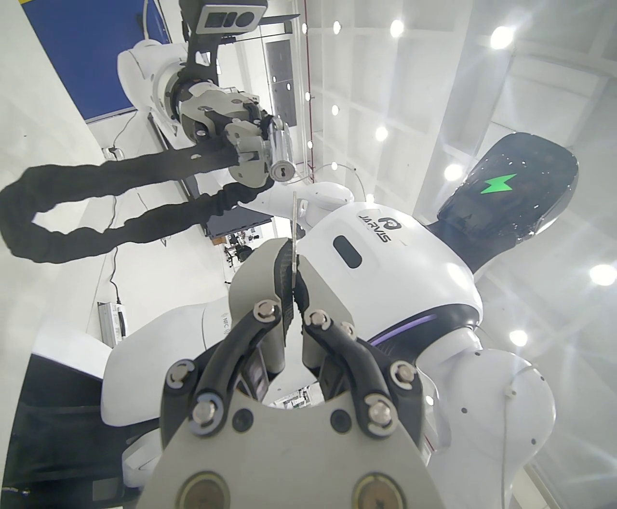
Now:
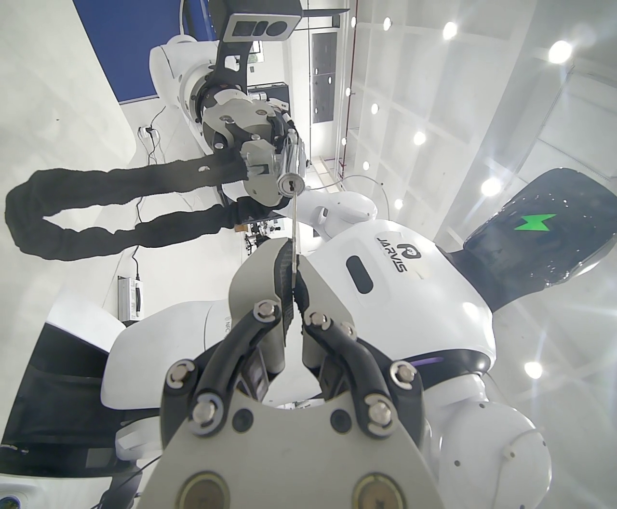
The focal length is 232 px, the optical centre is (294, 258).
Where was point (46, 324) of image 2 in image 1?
[33, 354]
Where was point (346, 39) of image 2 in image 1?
[299, 45]
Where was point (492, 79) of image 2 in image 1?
[441, 71]
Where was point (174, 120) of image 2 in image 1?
[136, 138]
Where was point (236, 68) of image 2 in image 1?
[207, 64]
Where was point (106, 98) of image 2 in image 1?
[71, 114]
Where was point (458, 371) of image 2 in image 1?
[451, 326]
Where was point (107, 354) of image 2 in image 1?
[100, 379]
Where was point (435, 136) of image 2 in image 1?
[395, 130]
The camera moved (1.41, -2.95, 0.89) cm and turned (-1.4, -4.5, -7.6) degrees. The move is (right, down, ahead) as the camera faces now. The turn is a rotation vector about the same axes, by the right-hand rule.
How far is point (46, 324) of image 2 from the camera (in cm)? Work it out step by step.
In image 1: (33, 354)
Lens distortion: too large to triangulate
Depth by eye ~ 50.1 cm
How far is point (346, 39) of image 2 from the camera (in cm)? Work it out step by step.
In image 1: (299, 45)
Lens distortion: too large to triangulate
Depth by eye ~ 526.3 cm
